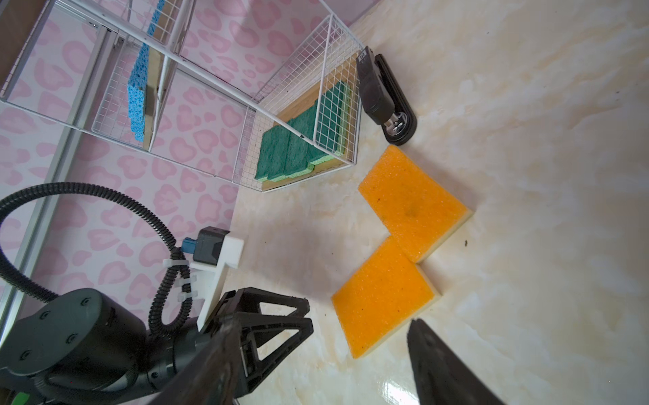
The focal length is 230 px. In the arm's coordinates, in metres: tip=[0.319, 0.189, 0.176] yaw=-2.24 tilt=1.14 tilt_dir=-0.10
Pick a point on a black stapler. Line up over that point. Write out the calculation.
Black stapler: at (381, 94)
Spot straight below the gripper: (470, 319)
Offset right in the image ≈ -0.016 m
Offset up in the image ≈ 0.209 m
Image right, in the arm's axes = (cos(yaw), sin(yaw)) = (cos(-2.24), sin(-2.24)) = (-0.620, -0.784)
Image up, in the arm's axes = (-sin(yaw), cos(yaw)) = (0.784, -0.620)
Move = offset right · image right + offset up · image up = -0.016 · (-0.620, -0.784) + 0.209 · (0.784, -0.620) = (0.174, -0.117) m
New position = tip + move = (0.319, 0.189) + (0.174, -0.117) = (0.493, 0.072) m
Distance to move = √(0.174² + (-0.117)²) = 0.210 m
Lined up before the move (within 0.02 m)? 0.210 ≥ 0.02, so no
